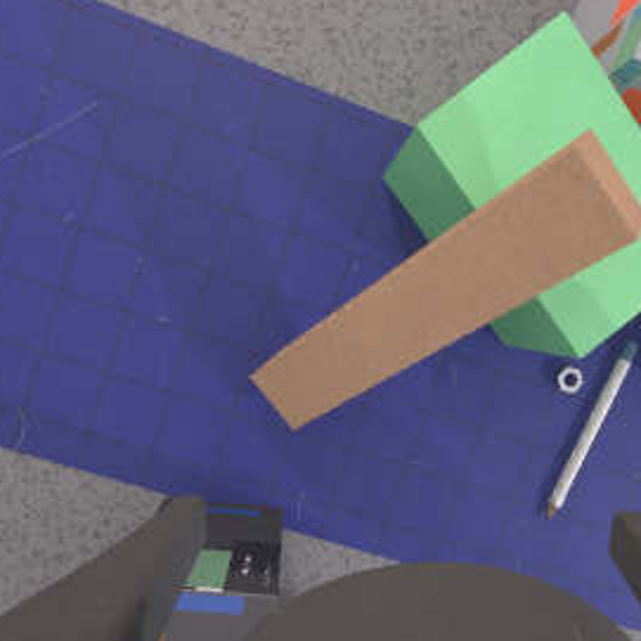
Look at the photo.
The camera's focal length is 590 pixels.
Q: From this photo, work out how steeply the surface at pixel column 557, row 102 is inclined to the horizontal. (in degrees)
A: 0
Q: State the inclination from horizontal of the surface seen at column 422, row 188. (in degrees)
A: 90
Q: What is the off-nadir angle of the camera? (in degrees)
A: 3
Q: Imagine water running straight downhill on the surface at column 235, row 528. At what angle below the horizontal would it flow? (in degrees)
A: 90
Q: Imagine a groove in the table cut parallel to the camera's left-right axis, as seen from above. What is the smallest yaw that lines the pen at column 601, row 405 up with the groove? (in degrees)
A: 65
